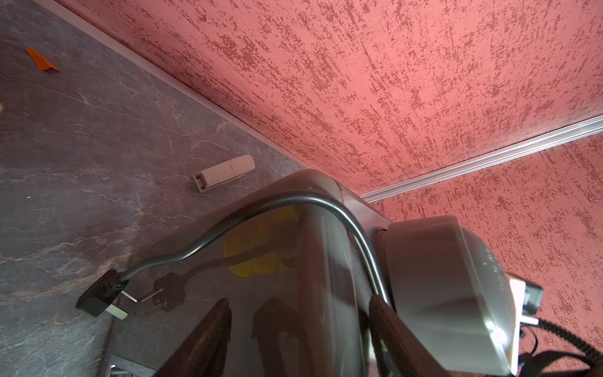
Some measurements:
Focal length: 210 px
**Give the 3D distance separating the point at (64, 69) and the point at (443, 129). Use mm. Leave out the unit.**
744

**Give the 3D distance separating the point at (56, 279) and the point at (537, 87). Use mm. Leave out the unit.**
845

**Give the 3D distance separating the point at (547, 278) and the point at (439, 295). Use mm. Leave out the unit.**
819

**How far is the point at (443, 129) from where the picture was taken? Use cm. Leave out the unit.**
57.2

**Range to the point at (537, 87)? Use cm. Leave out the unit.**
46.0

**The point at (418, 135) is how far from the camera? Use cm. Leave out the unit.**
58.7

